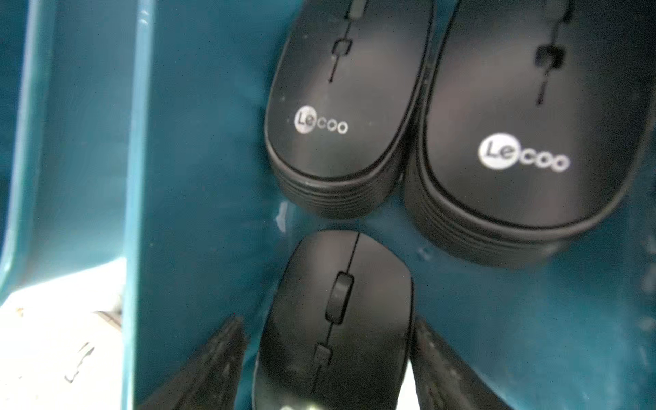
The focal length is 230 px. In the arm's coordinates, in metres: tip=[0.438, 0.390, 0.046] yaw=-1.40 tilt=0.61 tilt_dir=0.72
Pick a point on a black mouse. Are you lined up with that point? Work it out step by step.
Black mouse: at (337, 319)
Spot straight below the gripper: (326, 332)
Error right in the image: about 0.006 m
Error up in the image: about 0.008 m
Image right, in the arm's axes = (cos(yaw), sin(yaw)) = (cos(-1.40), sin(-1.40)) = (0.170, -0.985)
Image up, in the arm's axes = (-sin(yaw), cos(yaw)) = (0.985, 0.170)
Move = error right * image right + error up * image up = 0.006 * (0.170, -0.985) + 0.008 * (0.985, 0.170) = (0.009, -0.005) m
Target = tip + move = (0.438, 0.390) + (0.009, -0.005) = (0.447, 0.385) m
Length of the move = sqrt(0.009^2 + (-0.005)^2) = 0.010 m
Lined up (within 0.02 m)? 0.010 < 0.02, so yes
